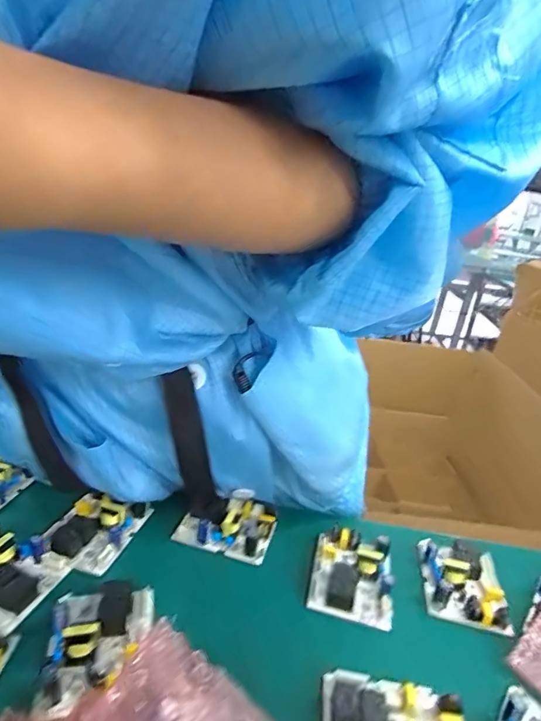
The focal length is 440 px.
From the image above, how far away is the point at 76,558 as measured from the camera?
0.347 metres

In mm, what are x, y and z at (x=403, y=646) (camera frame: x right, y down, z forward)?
(120, 257, 400)

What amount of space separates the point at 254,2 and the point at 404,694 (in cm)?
35.5

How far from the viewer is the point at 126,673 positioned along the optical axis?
187 mm

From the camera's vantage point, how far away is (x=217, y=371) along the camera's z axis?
0.323 meters

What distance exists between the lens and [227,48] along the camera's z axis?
0.472ft

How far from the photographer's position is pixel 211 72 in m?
0.152

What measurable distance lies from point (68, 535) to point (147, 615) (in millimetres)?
100

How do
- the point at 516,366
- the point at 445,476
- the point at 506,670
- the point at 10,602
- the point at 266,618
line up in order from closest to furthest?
the point at 10,602
the point at 506,670
the point at 266,618
the point at 516,366
the point at 445,476

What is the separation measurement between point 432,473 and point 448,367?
27.0cm

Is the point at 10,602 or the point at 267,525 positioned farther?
the point at 267,525

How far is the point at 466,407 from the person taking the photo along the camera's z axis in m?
1.027

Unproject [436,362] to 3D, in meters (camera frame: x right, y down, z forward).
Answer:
(0.427, 0.005, 1.144)

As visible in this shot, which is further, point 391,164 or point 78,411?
point 78,411

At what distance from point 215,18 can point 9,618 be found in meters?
0.354

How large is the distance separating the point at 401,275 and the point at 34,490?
1.273 feet

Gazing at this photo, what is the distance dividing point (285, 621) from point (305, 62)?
0.450 meters

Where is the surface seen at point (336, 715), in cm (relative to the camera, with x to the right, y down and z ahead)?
(3.9, 21.0, 26.2)

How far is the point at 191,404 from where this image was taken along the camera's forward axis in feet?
1.041

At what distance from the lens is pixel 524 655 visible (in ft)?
1.019

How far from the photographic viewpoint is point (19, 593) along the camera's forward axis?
12.08 inches

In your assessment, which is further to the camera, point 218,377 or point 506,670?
point 506,670

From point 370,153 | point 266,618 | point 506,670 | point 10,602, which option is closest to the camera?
point 370,153
